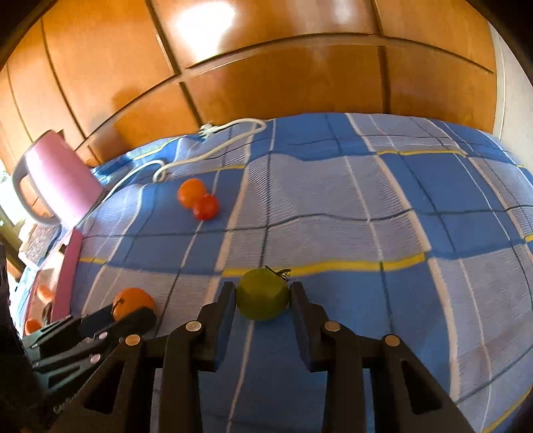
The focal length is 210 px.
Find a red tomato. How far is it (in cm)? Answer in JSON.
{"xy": [206, 206], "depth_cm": 20.4}
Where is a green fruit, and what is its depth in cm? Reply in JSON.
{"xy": [262, 290], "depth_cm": 11.2}
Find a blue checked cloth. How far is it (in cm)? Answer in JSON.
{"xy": [400, 221], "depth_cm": 14.4}
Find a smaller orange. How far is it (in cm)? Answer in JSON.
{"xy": [191, 190], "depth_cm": 22.0}
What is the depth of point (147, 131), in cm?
39.0
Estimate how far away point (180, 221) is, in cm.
22.5
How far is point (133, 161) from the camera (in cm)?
42.1
